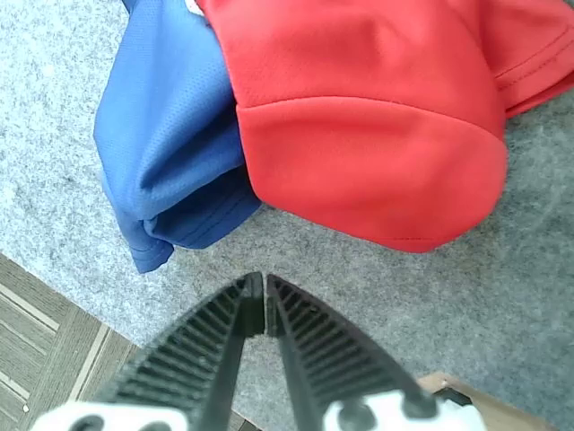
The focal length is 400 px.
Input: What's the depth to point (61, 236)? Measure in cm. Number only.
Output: 29.0
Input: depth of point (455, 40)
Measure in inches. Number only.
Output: 6.2
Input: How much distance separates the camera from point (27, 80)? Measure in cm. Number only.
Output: 29.5
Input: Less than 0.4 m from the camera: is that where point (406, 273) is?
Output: yes
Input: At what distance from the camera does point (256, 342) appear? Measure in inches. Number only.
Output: 10.1
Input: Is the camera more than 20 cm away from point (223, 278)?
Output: yes
